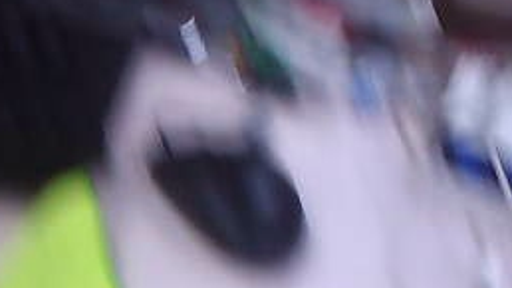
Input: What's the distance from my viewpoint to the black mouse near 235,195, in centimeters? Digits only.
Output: 46.0
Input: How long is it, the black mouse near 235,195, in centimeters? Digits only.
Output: 8.1
